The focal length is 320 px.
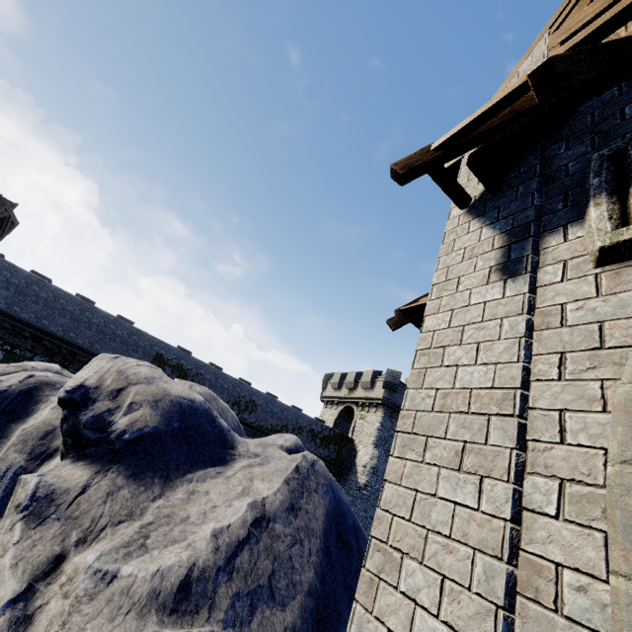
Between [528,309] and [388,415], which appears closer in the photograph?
[528,309]

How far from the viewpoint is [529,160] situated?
3.04 meters

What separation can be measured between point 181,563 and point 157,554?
0.56 feet

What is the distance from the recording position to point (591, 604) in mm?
1319

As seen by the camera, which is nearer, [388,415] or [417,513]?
[417,513]

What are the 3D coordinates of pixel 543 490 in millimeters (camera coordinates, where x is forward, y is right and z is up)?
(1647, 1187, -909)

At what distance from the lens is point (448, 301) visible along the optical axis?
288cm

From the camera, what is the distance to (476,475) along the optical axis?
190 centimetres

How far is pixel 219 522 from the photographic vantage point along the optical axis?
2.46 meters

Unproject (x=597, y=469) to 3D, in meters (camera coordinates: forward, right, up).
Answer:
(1.53, 1.36, -0.74)

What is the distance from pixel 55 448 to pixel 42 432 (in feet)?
0.84

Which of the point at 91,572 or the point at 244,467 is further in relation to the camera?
the point at 244,467

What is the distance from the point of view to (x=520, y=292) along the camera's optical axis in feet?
7.66

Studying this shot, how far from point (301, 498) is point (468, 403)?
2.25 meters

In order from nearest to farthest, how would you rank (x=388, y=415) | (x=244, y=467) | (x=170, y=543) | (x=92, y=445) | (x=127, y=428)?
(x=170, y=543), (x=92, y=445), (x=127, y=428), (x=244, y=467), (x=388, y=415)

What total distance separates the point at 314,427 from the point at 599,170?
88.3ft

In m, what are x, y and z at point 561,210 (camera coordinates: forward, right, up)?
(2.50, 1.94, 0.83)

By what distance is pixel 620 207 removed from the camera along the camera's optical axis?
2.07 m

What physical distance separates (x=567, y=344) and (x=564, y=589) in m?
1.25

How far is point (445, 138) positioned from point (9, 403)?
5.48 m

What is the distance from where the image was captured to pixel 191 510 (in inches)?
102

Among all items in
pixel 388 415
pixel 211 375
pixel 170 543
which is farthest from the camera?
pixel 388 415

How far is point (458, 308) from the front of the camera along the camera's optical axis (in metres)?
2.74
